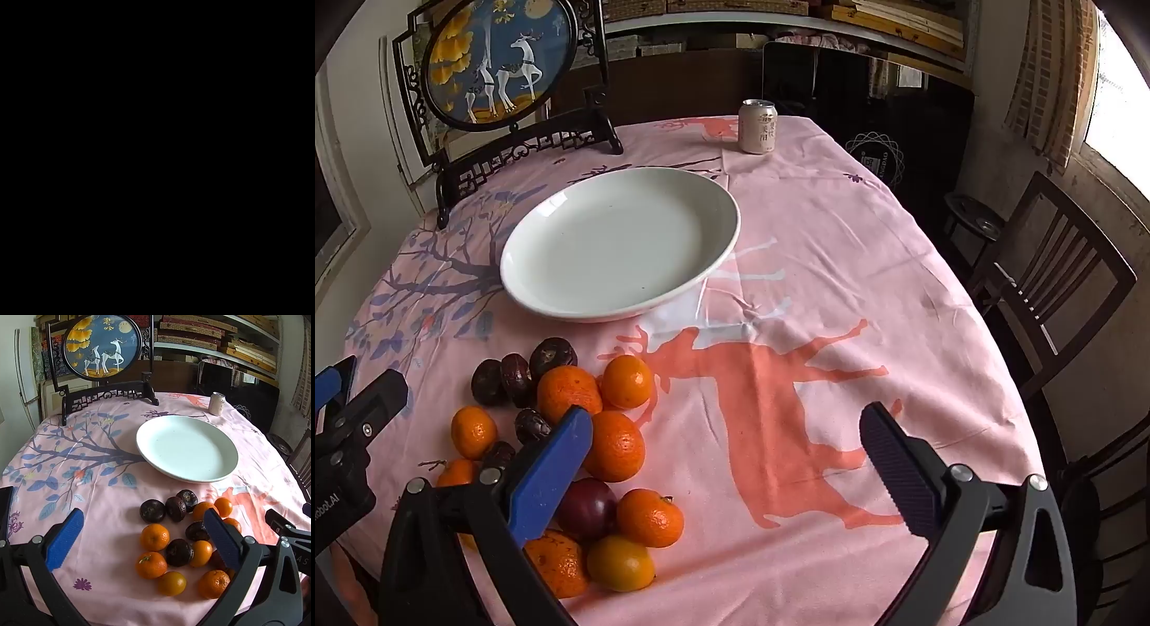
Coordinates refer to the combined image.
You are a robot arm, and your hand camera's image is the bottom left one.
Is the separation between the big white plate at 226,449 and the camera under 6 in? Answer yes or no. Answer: no
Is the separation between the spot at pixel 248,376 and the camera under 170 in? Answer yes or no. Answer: yes
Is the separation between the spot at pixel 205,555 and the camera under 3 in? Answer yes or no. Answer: no
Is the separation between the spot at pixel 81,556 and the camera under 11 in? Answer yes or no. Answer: yes
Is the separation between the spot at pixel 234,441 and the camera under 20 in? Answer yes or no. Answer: yes
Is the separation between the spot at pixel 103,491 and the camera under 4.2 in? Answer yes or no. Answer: no
